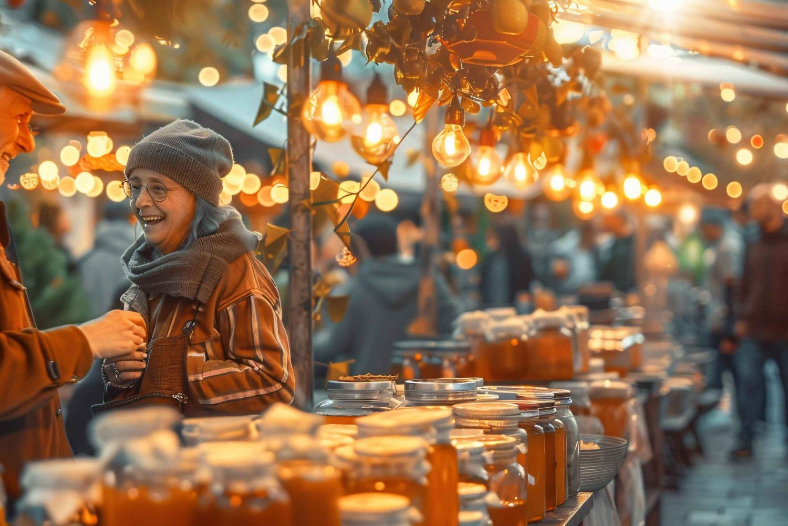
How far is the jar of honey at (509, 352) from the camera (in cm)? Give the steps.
Endpoints: (508, 317), (508, 381)
True size: about 25.9 cm
Size in the image = 381 - 317 = 64 px
Focal length: about 940 px
Distance from the camera = focal length * true size / size in the image = 940 * 25.9 / 64 = 380.4 cm
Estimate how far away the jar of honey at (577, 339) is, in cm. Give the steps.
Endpoints: (568, 305), (586, 372)
True size: about 30.5 cm
Size in the image = sqrt((586 - 568)^2 + (372 - 305)^2) = 69 px
Distance from the camera = focal length * true size / size in the image = 940 * 30.5 / 69 = 415.5 cm
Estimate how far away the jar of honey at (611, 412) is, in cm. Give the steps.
Endpoints: (611, 380), (611, 436)
True size: about 21.8 cm
Size in the image = 436 - 380 = 56 px
Distance from the camera = focal length * true size / size in the image = 940 * 21.8 / 56 = 365.9 cm
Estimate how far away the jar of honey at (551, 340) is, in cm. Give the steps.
Endpoints: (551, 311), (550, 380)
True size: about 28.7 cm
Size in the image = sqrt((551 - 550)^2 + (380 - 311)^2) = 69 px
Distance from the camera = focal length * true size / size in the image = 940 * 28.7 / 69 = 391.0 cm
